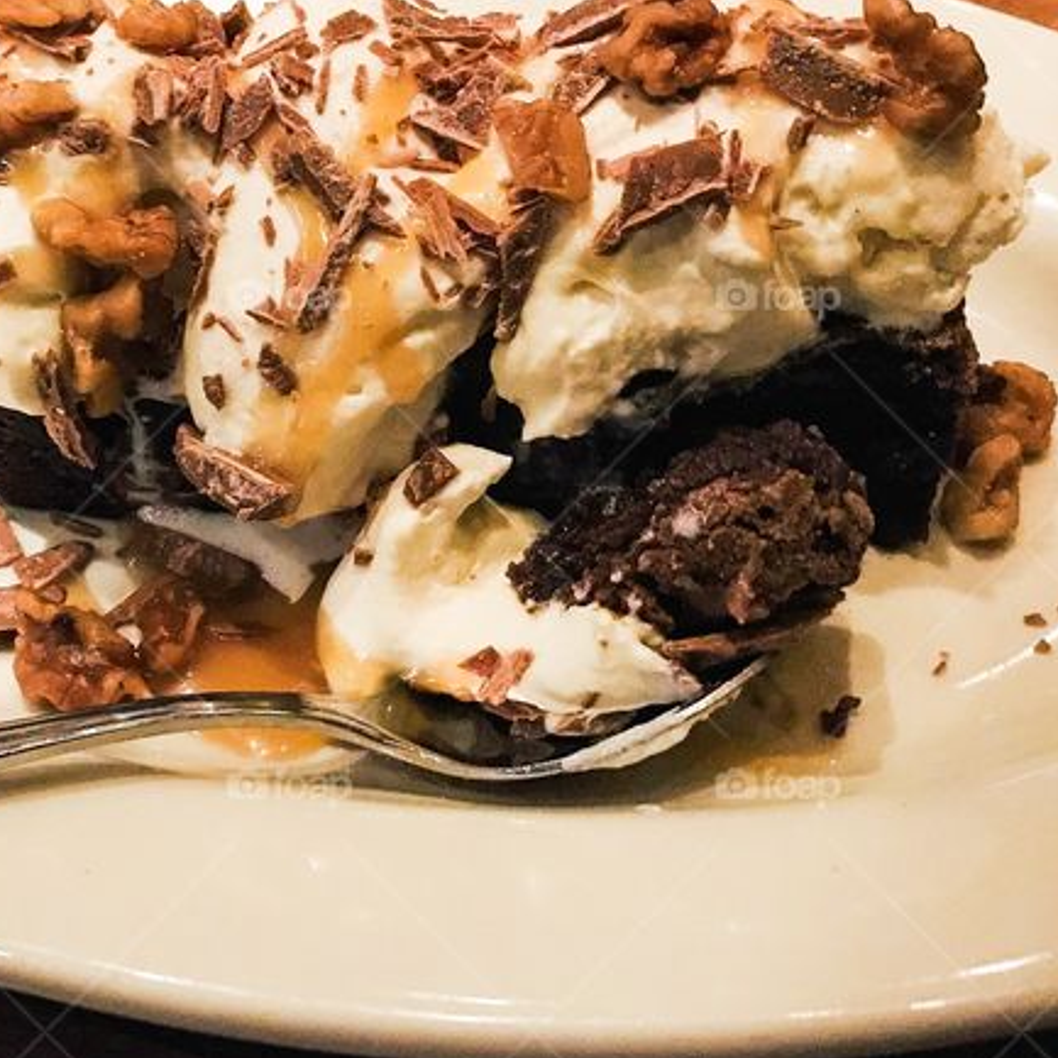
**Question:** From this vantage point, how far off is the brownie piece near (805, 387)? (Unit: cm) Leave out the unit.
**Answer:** 32.1

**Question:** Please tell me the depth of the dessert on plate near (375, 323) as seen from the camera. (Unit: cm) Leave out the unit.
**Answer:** 30.7

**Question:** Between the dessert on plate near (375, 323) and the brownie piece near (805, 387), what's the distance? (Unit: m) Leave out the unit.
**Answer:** 0.059

